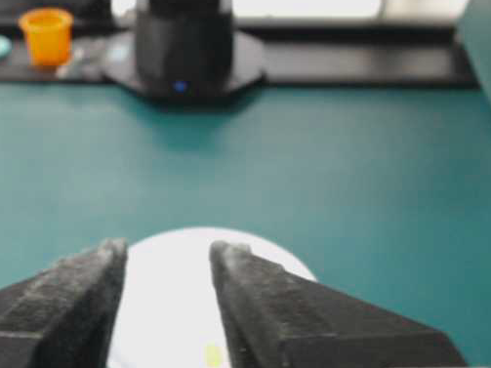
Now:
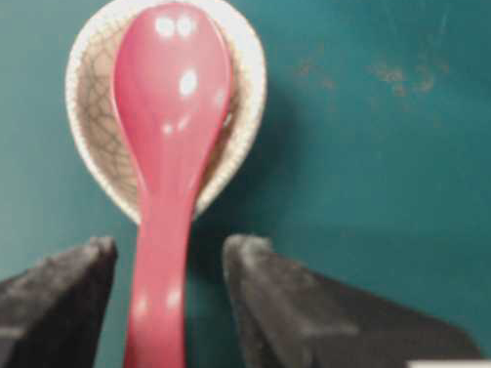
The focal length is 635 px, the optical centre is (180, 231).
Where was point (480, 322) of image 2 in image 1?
out of view
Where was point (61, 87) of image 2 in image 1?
out of view
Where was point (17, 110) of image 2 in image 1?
out of view
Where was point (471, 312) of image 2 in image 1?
out of view
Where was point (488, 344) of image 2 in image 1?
out of view
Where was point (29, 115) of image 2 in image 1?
out of view
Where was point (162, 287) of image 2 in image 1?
out of view
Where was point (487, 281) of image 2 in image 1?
out of view
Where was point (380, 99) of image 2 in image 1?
out of view
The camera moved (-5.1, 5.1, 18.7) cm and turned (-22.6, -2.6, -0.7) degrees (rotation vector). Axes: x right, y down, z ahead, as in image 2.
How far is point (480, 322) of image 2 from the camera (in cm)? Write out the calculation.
Same point in image 1: out of view, so can't triangulate
Estimated depth ~ 18.8 cm
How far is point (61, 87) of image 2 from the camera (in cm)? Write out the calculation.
Same point in image 1: out of view, so can't triangulate
Estimated depth ~ 23.2 cm
